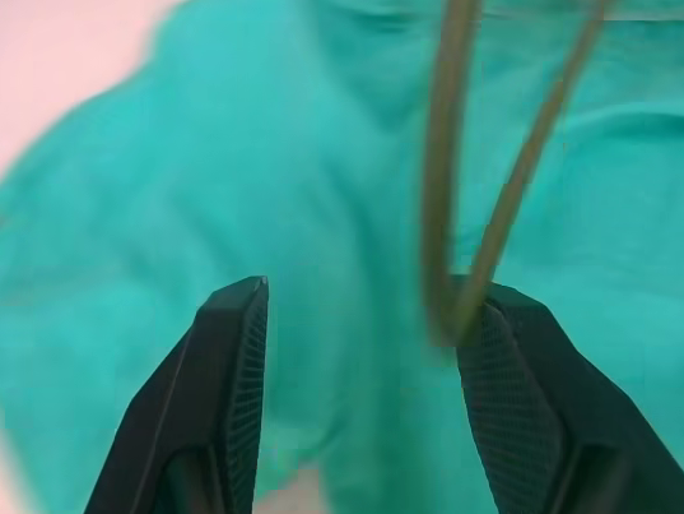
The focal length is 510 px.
Query: Compute the depth of the spot at pixel 144,142 in camera coordinates.
A) 12.9 cm
B) 50.6 cm
C) 100.2 cm
D) 25.6 cm
Result: D
Query: Compute the depth of the spot at pixel 613,311 in camera coordinates.
A) 17.7 cm
B) 35.1 cm
C) 69.4 cm
Result: A
Query: Compute the depth of the spot at pixel 55,333 in camera coordinates.
A) 165.2 cm
B) 79.8 cm
C) 38.6 cm
D) 18.6 cm
Result: D
Query: Compute the depth of the spot at pixel 102,322 in camera coordinates.
A) 13.1 cm
B) 9.3 cm
C) 18.5 cm
D) 6.6 cm
Result: C
